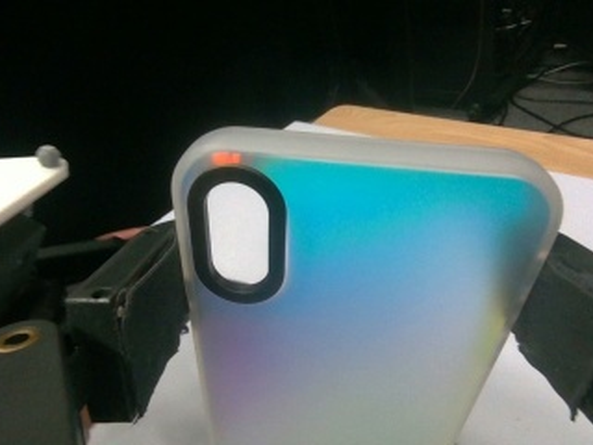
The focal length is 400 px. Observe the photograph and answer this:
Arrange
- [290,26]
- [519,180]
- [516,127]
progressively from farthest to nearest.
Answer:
[516,127], [290,26], [519,180]

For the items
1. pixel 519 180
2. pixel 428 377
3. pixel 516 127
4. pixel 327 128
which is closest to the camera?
pixel 519 180

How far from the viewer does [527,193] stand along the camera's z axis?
69 mm

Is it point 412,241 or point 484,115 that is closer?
point 412,241

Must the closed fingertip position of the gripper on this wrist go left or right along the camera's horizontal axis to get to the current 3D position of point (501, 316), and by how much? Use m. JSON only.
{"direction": "right", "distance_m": 0.031}

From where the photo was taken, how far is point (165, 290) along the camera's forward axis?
7.9cm

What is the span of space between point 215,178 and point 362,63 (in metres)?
1.583

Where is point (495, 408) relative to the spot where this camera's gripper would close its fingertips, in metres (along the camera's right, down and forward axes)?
(0.108, 0.105, 0.124)

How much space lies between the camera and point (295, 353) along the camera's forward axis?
9.1cm

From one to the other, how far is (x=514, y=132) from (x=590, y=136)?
1187 millimetres

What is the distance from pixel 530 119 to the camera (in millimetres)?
1527

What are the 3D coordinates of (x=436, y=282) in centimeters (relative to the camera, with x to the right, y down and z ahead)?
(2.8, 1.2, 7.9)

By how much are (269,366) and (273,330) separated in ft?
0.036

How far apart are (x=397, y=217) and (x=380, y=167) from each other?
0.034ft

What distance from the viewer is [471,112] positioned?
1.562 meters

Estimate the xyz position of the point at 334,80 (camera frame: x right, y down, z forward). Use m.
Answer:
(0.143, -0.534, 1.512)

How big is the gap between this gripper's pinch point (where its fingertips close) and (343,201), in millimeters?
42

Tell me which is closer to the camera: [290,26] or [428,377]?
[428,377]

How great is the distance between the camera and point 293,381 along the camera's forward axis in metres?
0.095

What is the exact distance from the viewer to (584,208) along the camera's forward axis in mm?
332

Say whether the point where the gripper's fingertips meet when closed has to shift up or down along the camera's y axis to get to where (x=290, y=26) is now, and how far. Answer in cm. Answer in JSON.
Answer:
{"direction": "up", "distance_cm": 66.8}

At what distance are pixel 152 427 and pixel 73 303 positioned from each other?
0.891ft

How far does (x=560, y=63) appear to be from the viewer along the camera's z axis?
1755 millimetres

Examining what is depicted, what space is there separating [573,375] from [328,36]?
59.78 inches

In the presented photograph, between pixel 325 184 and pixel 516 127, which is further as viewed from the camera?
pixel 516 127

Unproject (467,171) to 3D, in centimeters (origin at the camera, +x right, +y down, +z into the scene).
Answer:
(2.9, -0.9, 6.8)

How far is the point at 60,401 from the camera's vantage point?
0.166 feet
